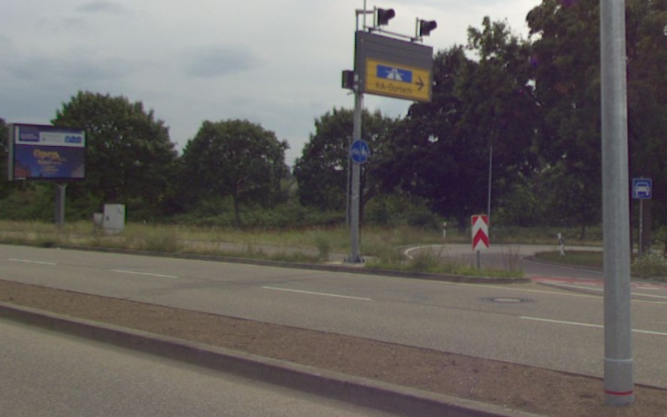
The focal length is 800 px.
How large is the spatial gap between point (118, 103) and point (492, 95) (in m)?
51.7

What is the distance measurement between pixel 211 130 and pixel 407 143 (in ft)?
74.7

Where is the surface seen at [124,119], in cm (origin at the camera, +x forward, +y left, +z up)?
(7500, 1825, 784)

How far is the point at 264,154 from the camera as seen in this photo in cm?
7937

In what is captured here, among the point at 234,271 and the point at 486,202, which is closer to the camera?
the point at 234,271

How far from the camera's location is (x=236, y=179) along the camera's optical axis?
243ft

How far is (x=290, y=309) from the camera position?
12.4 meters

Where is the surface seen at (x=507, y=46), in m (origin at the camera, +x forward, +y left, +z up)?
(31.95, -7.12, 6.45)

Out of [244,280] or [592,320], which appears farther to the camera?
[244,280]

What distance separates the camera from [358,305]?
12957 millimetres

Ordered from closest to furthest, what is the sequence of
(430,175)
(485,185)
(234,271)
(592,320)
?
1. (592,320)
2. (234,271)
3. (430,175)
4. (485,185)

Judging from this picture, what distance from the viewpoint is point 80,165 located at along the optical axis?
4545 cm

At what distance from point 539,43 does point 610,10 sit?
25874mm

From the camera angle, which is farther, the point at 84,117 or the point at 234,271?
the point at 84,117

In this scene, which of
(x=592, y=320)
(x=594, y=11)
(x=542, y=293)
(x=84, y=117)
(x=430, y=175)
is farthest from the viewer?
(x=84, y=117)

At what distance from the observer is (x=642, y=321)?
1070 centimetres

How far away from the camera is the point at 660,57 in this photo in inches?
1033

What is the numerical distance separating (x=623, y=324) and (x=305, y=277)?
1026 centimetres

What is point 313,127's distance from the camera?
7913 centimetres

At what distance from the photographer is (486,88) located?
33.9 meters

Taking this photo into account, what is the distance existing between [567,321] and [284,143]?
67731mm

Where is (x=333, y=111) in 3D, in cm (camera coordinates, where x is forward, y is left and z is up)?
(7741, -20, 903)

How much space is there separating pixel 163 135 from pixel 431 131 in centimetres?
2923
